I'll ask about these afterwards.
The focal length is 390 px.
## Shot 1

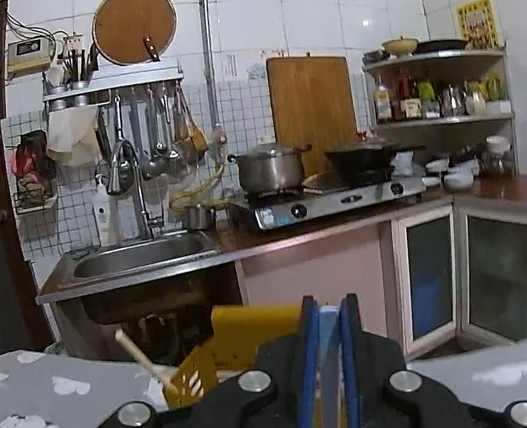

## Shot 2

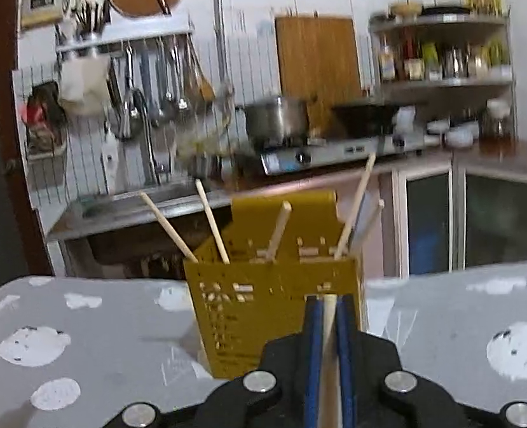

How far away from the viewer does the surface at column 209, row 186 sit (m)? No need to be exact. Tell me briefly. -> Roughly 1.4 m from the viewpoint.
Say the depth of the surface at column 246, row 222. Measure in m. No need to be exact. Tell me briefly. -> About 0.4 m from the camera.
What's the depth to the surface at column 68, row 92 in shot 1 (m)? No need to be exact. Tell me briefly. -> About 1.4 m.
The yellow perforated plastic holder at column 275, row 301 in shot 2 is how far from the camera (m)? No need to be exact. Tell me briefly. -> Approximately 0.3 m.
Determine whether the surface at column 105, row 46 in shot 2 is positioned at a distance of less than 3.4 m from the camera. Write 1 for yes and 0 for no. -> 1
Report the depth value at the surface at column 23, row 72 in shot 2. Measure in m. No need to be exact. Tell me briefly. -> Around 1.4 m.
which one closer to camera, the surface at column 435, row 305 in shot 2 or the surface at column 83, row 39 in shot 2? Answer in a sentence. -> That's the surface at column 435, row 305 in shot 2.
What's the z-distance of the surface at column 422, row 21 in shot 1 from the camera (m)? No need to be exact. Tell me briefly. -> Looks like 2.0 m.
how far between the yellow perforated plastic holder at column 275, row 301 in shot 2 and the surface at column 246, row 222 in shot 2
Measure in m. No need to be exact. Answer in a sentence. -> My estimate is 0.1 m.
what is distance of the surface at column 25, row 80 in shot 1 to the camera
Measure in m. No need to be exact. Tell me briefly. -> About 1.4 m.
